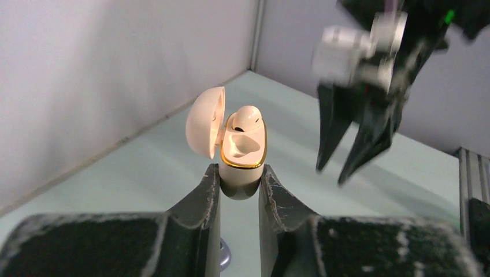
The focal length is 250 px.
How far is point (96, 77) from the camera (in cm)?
48.1
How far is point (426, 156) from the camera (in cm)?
67.7
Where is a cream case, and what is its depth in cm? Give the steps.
Pixel: (240, 137)
Endpoints: (200, 95), (260, 177)
Apparent span = √((260 - 200)² + (177 - 95)²) = 102 px
Actual span ≈ 5.0 cm
Distance from the camera = focal length · actual span / apparent span = 250 · 5.0 / 102 = 12.3 cm
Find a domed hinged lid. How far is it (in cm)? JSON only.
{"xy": [206, 112], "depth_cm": 11.5}
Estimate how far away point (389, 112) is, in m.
0.24
